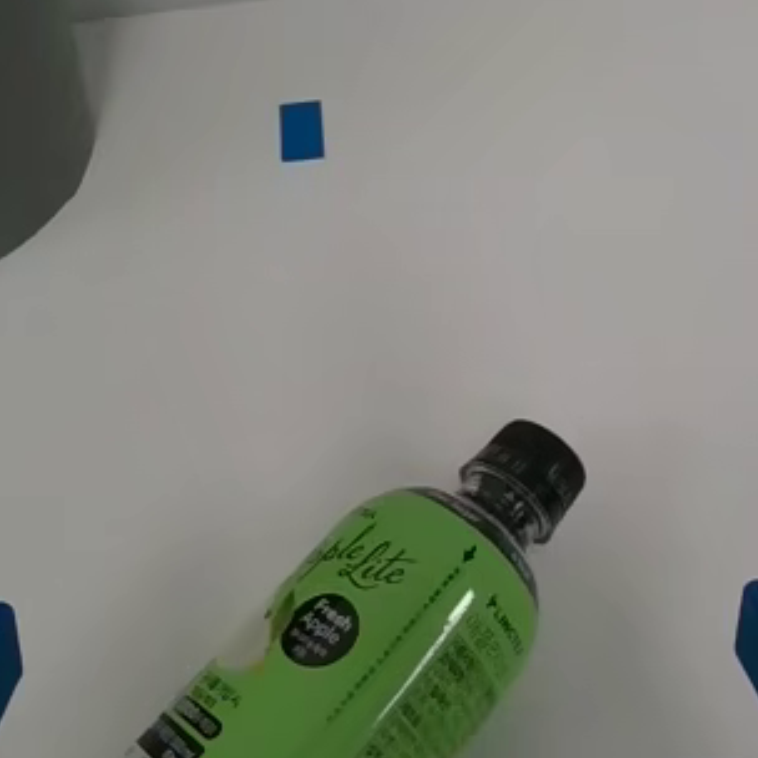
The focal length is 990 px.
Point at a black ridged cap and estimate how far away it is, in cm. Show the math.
Location: (534, 462)
Endpoints: (494, 438), (575, 497)
Apparent size = sqrt((575 - 494)^2 + (497 - 438)^2) = 100 px
Real size: about 2.9 cm
Distance from the camera = focal length * real size / apparent size = 990 * 2.9 / 100 = 28.7 cm
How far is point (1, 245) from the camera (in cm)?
39.6
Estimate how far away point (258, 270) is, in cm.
38.8
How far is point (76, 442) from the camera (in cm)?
34.6
